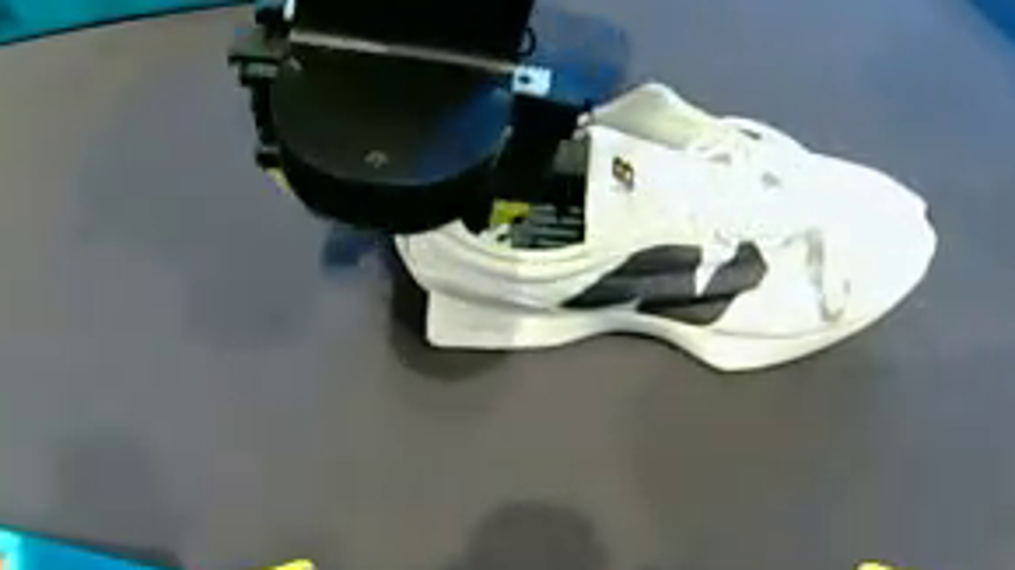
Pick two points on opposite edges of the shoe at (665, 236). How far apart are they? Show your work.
Real size ≈ 12.1 cm
Endpoints: (658, 336), (676, 95)
Apparent size = sqrt((676 - 658)^2 + (336 - 95)^2) = 242 px
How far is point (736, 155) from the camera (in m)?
0.342
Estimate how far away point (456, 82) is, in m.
0.201
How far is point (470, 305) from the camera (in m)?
0.364
